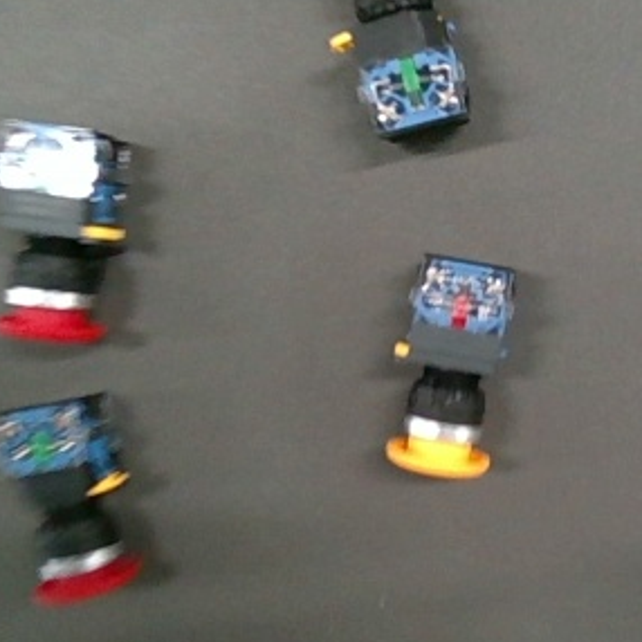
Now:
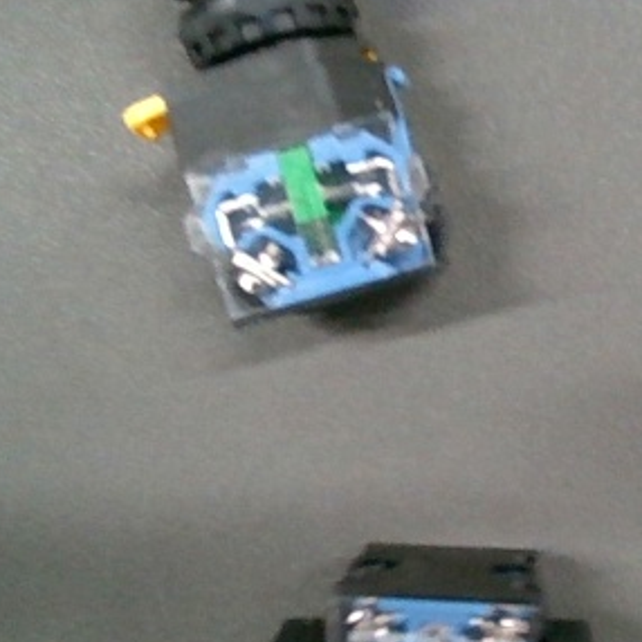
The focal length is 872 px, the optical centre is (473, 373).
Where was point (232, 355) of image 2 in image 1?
[362, 162]
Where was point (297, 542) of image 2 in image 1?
[390, 258]
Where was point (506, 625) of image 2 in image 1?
[493, 280]
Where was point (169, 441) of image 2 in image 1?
[328, 205]
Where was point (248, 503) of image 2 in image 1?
[366, 238]
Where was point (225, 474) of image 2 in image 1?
[356, 223]
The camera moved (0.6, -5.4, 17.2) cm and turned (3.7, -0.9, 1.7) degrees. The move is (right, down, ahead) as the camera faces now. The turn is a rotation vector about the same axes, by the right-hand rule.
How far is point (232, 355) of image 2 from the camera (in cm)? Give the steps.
Match in image 1: (362, 162)
Lens distortion: small
Corrected for the turn = (362, 162) rotated by (-3.7, 0.9, -1.7) degrees = (372, 224)
Disparity in x = 372 − 232 = 140 px
Pixels from centre = 372 − 473 = -101 px
Depth = (focal length × move right − pixels from centre × move ahead) / disparity = (872 × 0.6 − (-101) × 17.2) / 140 = (523.2 − (-1737.2)) / 140 = 2260.4 / 140 = 16.1 cm
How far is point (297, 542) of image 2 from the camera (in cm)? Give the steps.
Match in image 1: (390, 258)
Lens distortion: small
Corrected for the turn = (390, 258) rotated by (-3.7, 0.9, -1.7) degrees = (402, 317)
Disparity in y = 317 − 542 = -225 px
Pixels from centre = 317 − 373 = -56 px
Depth = (focal length × move down − pixels from centre × move ahead) / disparity = (872 × (-5.4) − (-56) × 17.2) / (-225) = (-4708.8 − (-963.2)) / (-225) = -3745.6 / (-225) = 16.6 cm
